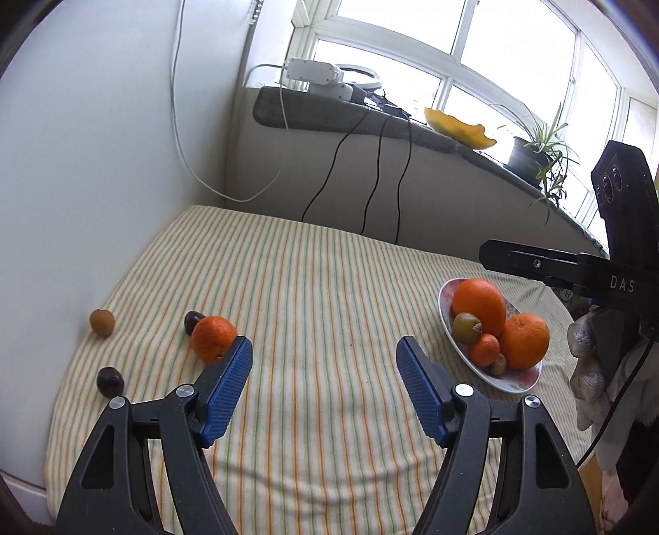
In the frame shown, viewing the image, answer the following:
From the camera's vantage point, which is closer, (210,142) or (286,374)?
(286,374)

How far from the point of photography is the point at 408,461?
0.148 metres

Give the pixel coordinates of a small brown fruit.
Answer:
[102,322]

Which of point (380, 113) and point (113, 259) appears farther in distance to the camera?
point (380, 113)

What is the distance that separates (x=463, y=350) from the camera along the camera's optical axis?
23.1 centimetres

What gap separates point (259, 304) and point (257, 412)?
111 mm

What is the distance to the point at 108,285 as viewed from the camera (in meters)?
0.194

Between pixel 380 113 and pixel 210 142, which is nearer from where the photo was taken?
pixel 210 142

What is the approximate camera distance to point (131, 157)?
0.186 meters

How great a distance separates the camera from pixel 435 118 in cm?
47.3

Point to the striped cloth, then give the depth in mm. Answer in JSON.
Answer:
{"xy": [321, 288], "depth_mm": 286}

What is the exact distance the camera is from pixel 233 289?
0.252 metres

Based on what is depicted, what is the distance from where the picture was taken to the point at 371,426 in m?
0.173

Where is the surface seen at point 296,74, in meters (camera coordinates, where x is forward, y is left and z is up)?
(0.408, 0.059, 0.416)

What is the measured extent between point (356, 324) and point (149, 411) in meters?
0.215

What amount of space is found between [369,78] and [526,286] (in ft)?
2.737

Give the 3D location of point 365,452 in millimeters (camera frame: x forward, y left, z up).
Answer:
(153, -31, -134)

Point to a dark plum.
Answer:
[192,321]

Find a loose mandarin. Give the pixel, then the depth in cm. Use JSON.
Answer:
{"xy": [213, 338], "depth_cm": 17.0}

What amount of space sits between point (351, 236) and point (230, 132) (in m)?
0.338

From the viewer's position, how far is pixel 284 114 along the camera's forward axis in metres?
0.412
